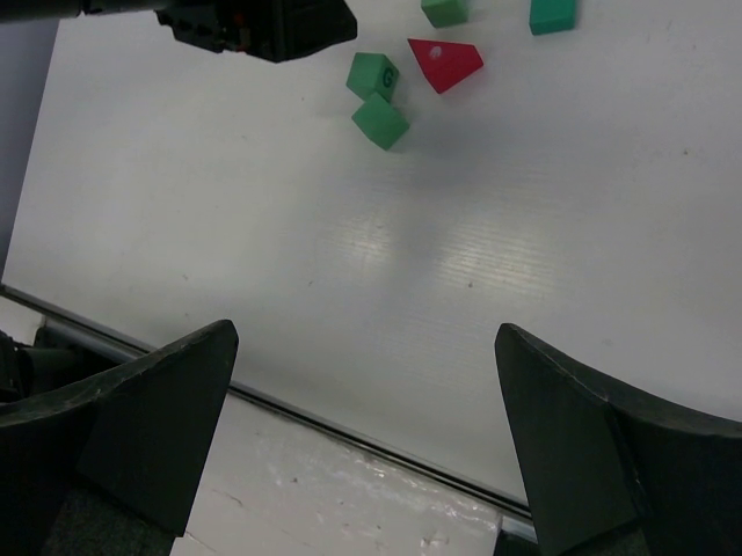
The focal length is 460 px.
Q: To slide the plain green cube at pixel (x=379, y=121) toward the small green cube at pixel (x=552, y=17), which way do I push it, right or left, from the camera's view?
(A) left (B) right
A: B
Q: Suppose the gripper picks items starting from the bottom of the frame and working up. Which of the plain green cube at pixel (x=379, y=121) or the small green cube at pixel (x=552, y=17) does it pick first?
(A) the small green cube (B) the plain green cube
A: B
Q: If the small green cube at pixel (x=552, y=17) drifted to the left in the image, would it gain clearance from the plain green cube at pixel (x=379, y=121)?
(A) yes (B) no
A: B
